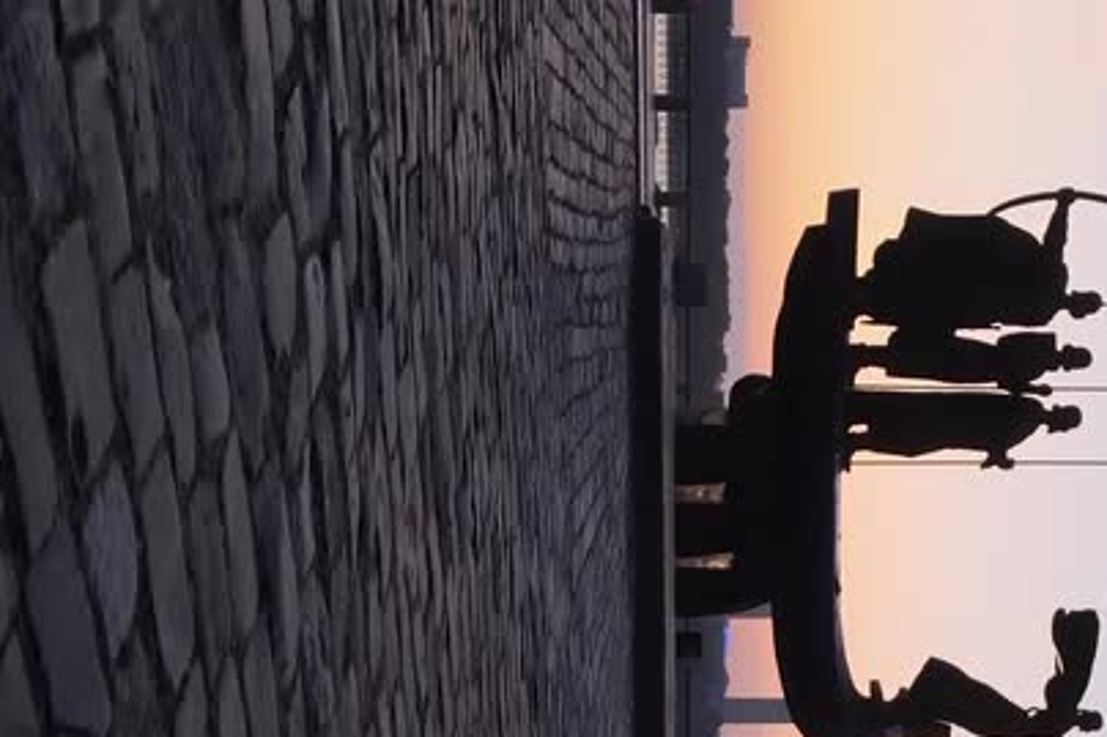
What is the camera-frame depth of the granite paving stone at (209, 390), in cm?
323.4
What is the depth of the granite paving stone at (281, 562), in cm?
374.8
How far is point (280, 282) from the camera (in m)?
3.895
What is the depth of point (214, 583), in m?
3.189
